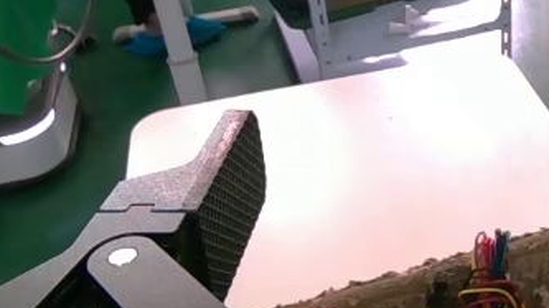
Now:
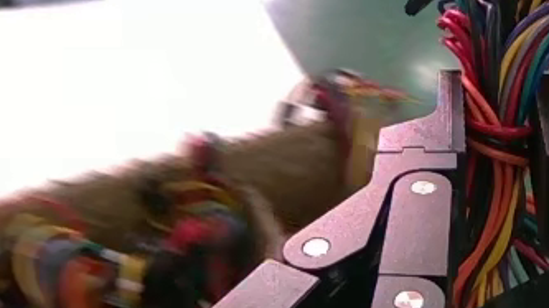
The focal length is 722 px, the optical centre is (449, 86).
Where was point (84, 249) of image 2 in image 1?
out of view
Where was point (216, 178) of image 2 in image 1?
[509, 281]
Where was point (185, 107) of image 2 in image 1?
[455, 179]
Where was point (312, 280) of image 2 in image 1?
on the gripper
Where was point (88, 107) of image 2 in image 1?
[366, 180]
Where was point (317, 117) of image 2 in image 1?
out of view
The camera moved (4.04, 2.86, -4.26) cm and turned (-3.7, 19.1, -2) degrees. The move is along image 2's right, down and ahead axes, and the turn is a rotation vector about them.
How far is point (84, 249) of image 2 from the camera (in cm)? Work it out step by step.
Match in image 1: out of view, so can't triangulate
Estimated depth ≈ 38.3 cm
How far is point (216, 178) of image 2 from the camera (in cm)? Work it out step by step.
Match in image 1: (509, 281)
Lens distortion: small
Corrected for the turn = (509, 281) rotated by (3.7, -19.1, 2) degrees = (259, 234)
Disparity in y = 234 - 178 = 56 px
Pixels from centre = 234 - 86 = 148 px
Depth = (focal length × move down - pixels from centre × move ahead) / disparity = (722 × 2.86 - 148 × (-4.26)) / 56 = (2064.92 - (-630.48)) / 56 = 2695.4 / 56 = 48.1 cm
